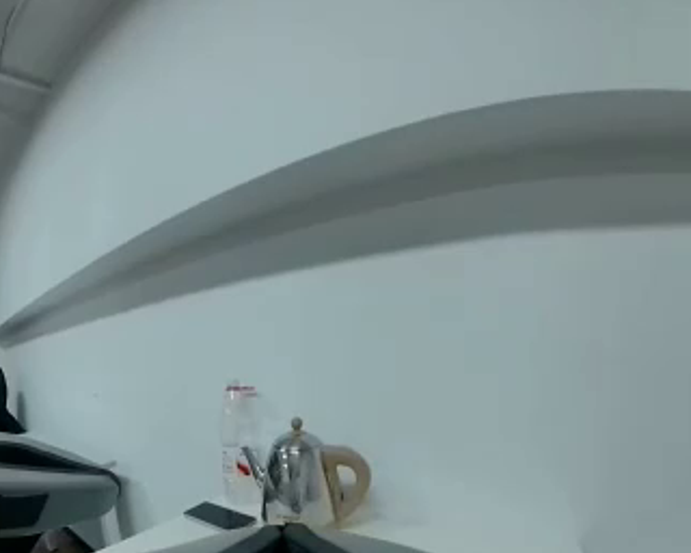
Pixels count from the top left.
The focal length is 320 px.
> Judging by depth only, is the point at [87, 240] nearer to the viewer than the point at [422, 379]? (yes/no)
No
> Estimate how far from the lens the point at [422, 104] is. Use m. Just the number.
0.507
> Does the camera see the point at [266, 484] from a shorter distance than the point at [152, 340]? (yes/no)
Yes
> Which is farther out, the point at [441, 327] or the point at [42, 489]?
point at [441, 327]
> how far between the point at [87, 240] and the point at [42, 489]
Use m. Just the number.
1.104
